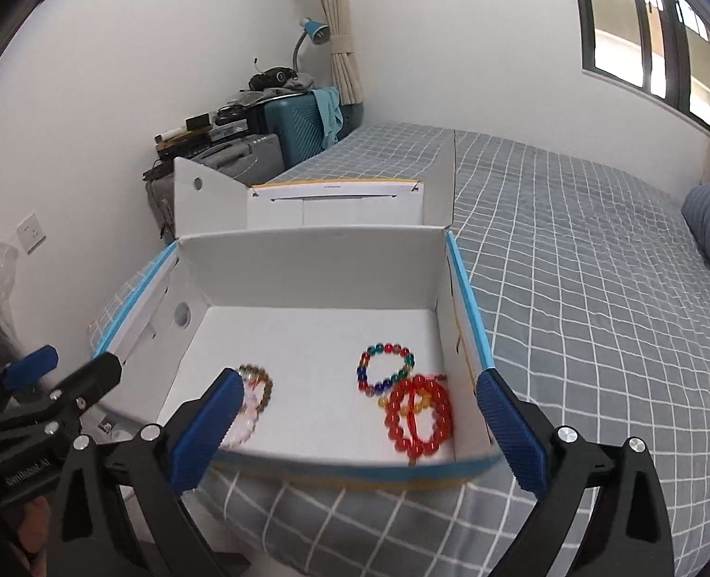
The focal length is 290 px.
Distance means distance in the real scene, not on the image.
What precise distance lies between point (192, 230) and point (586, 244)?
746mm

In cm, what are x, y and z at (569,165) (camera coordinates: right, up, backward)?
(78.5, 46.0, -77.9)

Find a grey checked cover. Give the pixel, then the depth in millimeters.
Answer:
(590, 277), 394 millimeters

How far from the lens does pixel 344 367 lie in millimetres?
309

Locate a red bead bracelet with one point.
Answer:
(419, 421)

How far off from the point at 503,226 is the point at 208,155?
842mm

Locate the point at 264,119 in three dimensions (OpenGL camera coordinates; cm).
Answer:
(-33.6, 62.4, -90.1)

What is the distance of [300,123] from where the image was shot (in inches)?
36.61

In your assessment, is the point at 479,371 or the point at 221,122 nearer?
the point at 479,371

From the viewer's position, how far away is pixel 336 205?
0.525 metres

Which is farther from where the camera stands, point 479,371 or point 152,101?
point 152,101

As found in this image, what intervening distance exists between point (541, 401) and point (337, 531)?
0.241 metres

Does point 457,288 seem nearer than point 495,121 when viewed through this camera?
Yes

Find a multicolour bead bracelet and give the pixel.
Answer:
[386, 367]

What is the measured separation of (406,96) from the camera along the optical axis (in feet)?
3.468

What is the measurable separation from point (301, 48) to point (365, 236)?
4.425 feet

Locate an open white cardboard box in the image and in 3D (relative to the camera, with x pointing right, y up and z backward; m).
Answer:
(318,268), at (-0.043, 0.024, -0.337)

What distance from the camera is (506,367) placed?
28.3 centimetres

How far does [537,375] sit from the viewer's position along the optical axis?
0.887 ft

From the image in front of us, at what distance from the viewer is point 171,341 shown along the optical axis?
1.003ft

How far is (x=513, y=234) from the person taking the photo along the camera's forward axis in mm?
515
